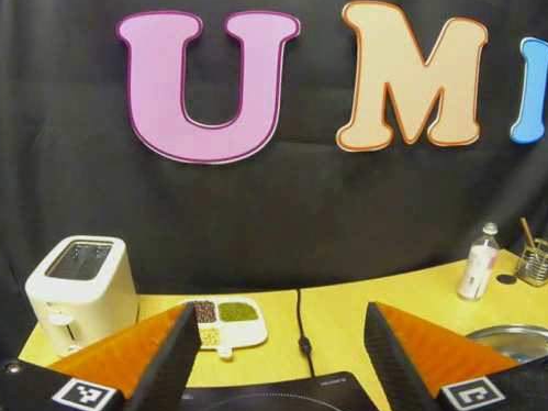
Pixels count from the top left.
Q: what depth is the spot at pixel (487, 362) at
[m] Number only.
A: 0.088
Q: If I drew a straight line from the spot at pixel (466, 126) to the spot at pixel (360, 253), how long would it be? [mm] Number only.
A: 374
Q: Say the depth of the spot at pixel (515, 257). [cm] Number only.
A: 79.2
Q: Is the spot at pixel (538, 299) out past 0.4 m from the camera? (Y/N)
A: Y
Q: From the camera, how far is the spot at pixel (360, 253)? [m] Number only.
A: 0.727
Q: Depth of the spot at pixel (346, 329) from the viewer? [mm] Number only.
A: 591
